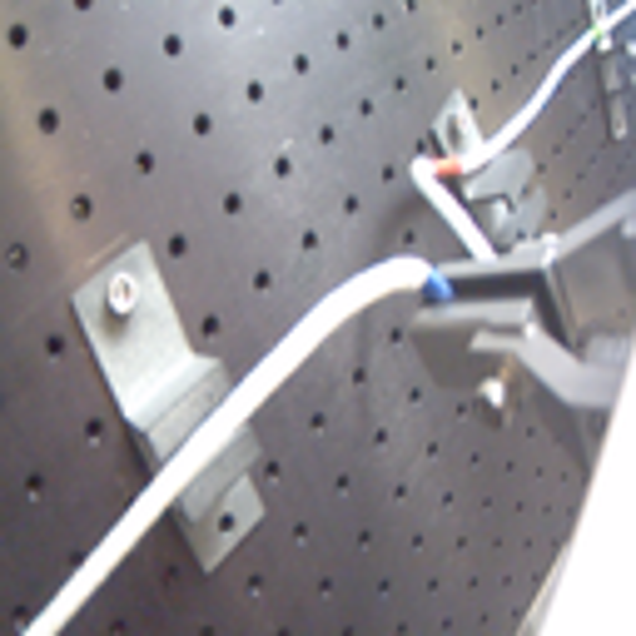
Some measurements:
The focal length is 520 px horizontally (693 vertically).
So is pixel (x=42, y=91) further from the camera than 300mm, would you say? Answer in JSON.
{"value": false}
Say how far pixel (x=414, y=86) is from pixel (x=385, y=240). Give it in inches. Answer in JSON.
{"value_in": 2.4}
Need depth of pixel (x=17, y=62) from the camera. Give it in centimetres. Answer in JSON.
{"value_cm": 14.0}
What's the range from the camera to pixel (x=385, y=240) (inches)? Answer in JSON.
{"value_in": 8.9}
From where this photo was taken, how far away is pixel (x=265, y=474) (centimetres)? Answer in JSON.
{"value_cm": 19.9}
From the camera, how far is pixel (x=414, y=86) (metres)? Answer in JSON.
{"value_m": 0.238}
